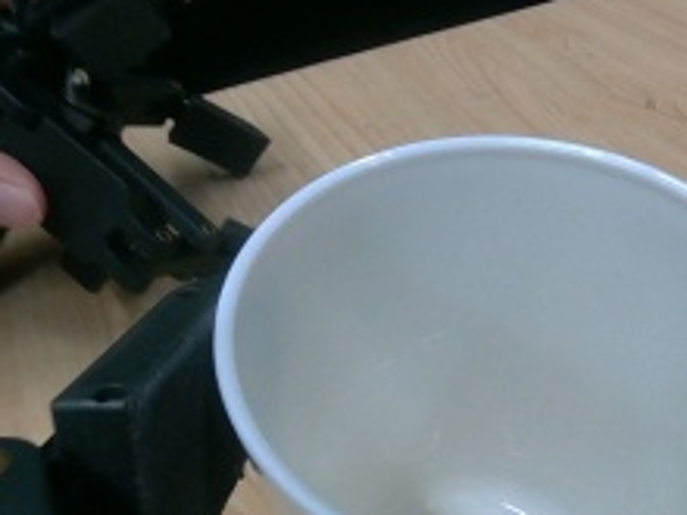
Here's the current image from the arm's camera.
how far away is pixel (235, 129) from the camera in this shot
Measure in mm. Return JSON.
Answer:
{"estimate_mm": 317}
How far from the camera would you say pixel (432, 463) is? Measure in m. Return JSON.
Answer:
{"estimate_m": 0.140}
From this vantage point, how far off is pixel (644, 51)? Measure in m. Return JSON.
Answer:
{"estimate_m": 0.393}
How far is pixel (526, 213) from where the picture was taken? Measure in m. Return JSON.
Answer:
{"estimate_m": 0.105}
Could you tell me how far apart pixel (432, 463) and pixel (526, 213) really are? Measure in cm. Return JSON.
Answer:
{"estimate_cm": 6.2}
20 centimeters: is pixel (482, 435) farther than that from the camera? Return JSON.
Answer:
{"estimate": false}
